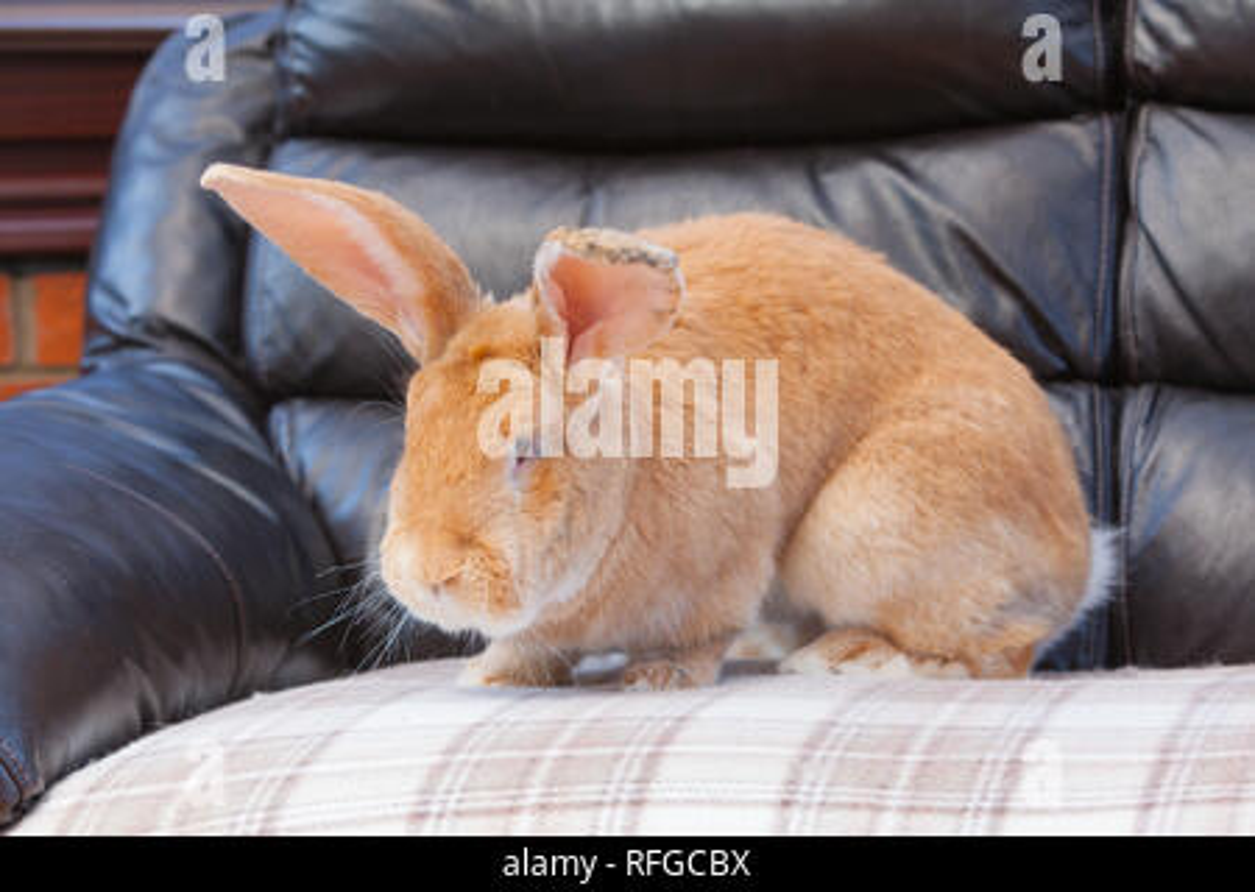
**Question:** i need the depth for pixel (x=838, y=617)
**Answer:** About 1.37 meters from the camera.

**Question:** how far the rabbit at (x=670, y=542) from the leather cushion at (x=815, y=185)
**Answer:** approx 0.42 meters

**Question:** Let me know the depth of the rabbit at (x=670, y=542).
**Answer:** Its depth is about 1.32 meters.

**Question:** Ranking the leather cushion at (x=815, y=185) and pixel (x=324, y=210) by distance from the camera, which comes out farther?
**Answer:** The leather cushion at (x=815, y=185) sits farther back.

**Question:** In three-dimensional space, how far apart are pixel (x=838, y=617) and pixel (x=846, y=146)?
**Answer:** Just about 0.42 meters.

